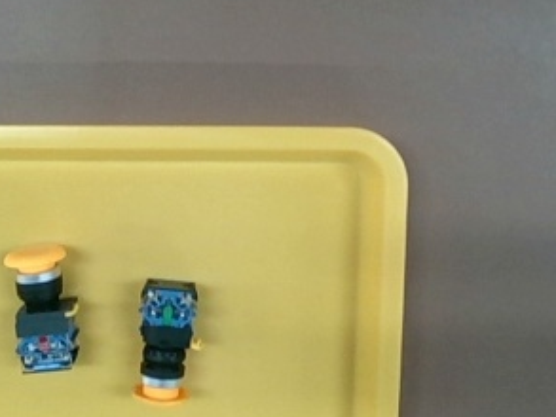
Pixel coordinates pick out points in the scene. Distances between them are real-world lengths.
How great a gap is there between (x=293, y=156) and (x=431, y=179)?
95 millimetres

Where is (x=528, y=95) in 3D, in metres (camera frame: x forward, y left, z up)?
(0.494, -0.164, 0.075)

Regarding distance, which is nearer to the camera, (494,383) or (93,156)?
(93,156)

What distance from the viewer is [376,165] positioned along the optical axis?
1.533ft

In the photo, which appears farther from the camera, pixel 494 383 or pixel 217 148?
pixel 494 383

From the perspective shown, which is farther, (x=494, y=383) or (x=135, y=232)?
(x=494, y=383)

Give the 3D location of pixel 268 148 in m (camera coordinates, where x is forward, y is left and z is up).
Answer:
(0.459, 0.007, 0.037)

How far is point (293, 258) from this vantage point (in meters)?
0.495

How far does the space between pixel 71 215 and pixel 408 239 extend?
0.226m

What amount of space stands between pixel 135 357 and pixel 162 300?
0.059 meters

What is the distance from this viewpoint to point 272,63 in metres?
0.476

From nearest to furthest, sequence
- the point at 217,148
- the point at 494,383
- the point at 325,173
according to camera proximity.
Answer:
the point at 217,148, the point at 325,173, the point at 494,383

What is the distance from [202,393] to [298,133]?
191mm

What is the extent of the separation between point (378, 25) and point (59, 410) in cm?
33.5

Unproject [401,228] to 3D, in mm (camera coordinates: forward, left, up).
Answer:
(474, -78, -12)

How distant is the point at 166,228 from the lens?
0.484 m

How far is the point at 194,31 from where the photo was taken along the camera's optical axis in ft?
1.537

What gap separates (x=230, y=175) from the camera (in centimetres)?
48.3

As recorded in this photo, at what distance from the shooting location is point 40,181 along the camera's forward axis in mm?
472

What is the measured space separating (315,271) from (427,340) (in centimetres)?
9.2

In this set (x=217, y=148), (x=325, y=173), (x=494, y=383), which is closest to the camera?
(x=217, y=148)

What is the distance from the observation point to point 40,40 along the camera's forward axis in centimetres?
46.0

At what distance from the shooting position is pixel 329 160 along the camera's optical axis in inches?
19.02
